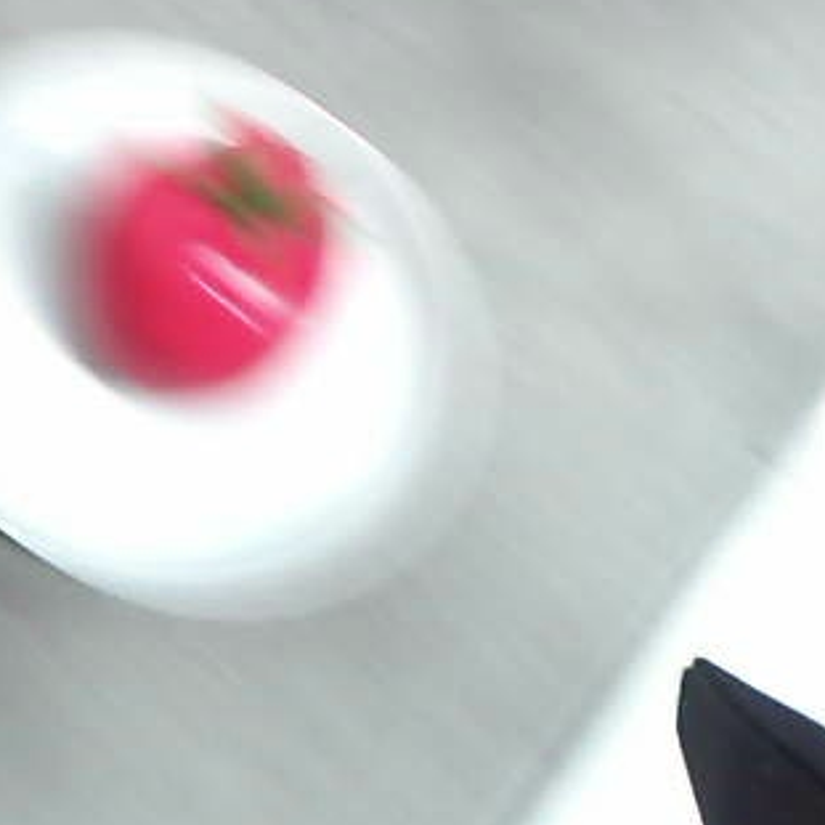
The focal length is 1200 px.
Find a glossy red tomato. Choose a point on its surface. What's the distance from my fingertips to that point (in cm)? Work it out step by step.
Where the fingertips would meet: at (270, 698), depth ≈ 12.3 cm
Glossy red tomato: at (202, 248), depth ≈ 32.0 cm
Ahead = object depth - fingertip depth = 32.0 - 12.3 = 19.7 cm
Right of the fingertips ≈ -1.7 cm
Down from the fingertips ≈ -7.3 cm
Straight-line distance = √(ahead² + right² + down²) = √(19.7² + (-1.7)² + (-7.3)²) = 21.1 cm
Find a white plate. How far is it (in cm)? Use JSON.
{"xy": [269, 494], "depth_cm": 36.6}
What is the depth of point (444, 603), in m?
0.38
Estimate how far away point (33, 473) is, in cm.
34.3
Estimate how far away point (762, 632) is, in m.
0.41
